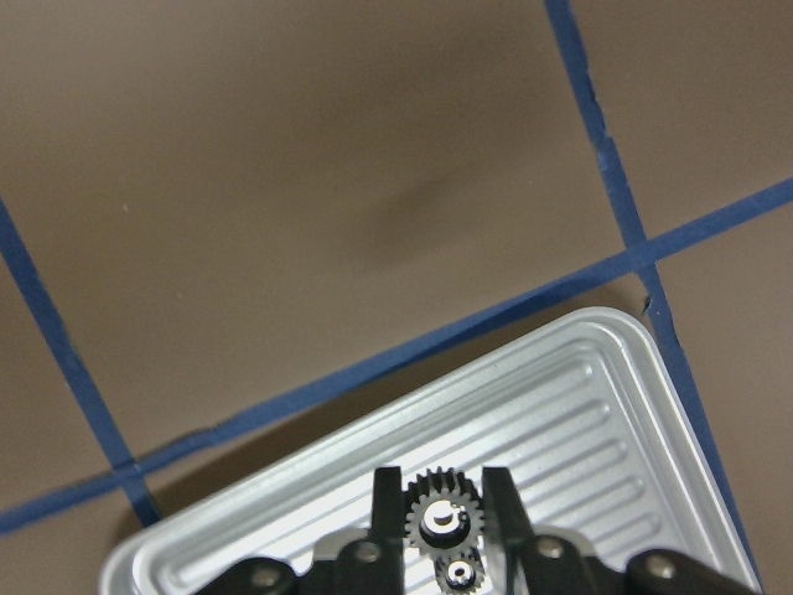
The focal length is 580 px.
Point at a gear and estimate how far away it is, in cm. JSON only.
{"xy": [444, 520], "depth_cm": 14.1}
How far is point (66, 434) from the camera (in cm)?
24.4
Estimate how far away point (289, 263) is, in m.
0.240
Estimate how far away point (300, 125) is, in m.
0.232
